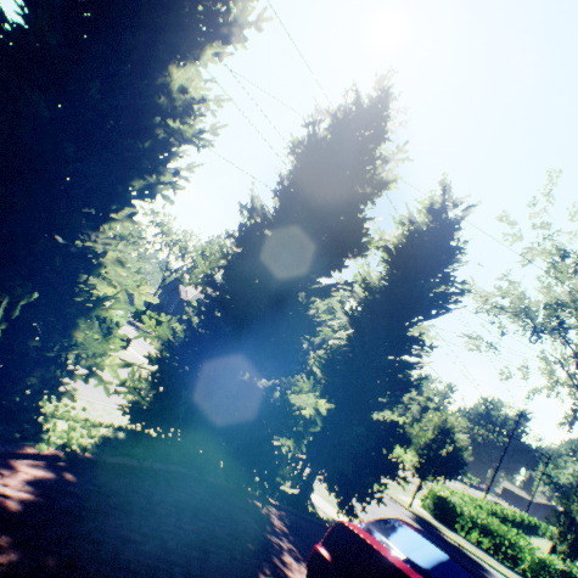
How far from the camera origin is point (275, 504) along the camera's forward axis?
369 inches

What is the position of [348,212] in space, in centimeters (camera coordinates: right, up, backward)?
(138, 176, -937)

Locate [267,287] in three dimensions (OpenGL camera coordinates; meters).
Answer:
(-0.49, 0.00, -8.54)

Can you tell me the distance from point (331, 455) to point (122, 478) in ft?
28.6

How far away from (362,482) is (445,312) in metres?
6.17

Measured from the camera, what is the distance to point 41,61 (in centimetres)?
497

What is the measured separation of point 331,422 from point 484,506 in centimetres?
3103

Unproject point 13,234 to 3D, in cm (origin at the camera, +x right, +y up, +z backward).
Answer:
(-367, 72, -501)

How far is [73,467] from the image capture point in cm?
464

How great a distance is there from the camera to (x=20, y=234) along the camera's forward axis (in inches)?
193

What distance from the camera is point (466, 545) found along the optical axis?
21.1 metres

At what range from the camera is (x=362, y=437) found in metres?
11.2

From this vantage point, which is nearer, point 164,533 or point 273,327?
point 164,533

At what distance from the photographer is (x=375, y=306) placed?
13.6 meters

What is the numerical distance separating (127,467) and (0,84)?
5438mm

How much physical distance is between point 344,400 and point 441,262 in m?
5.60

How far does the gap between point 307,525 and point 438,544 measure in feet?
18.5

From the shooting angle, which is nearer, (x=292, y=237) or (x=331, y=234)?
(x=331, y=234)

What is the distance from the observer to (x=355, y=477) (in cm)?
1113

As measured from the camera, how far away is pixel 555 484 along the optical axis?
80.4 meters

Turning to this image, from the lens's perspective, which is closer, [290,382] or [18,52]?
[18,52]

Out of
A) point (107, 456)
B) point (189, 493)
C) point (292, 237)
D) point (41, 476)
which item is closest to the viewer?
point (41, 476)

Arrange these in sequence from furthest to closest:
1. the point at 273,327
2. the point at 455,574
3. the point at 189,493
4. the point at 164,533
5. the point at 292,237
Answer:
the point at 292,237, the point at 273,327, the point at 189,493, the point at 455,574, the point at 164,533
